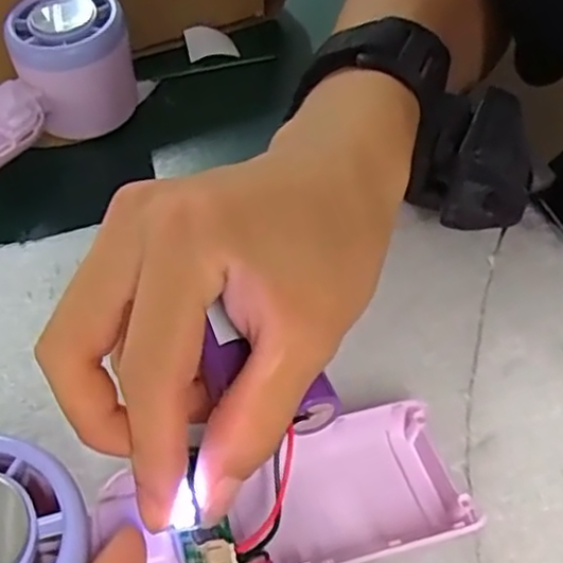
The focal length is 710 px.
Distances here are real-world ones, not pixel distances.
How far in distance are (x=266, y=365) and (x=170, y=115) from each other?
0.21 metres

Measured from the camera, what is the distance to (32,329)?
0.27 m

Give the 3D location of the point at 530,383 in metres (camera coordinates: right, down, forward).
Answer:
(0.083, 0.034, 0.254)

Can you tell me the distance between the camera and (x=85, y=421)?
0.19 m

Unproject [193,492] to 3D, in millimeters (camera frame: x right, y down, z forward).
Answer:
(-24, 55, 189)

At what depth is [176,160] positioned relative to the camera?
0.35 meters

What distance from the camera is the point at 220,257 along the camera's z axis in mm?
177

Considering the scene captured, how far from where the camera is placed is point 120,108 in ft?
1.11

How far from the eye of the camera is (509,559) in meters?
0.22

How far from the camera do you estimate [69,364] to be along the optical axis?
0.19m

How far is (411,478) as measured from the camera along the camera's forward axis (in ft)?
0.76

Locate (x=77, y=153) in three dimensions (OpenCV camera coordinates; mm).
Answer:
(-103, -65, 343)

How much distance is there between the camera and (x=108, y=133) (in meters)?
0.35
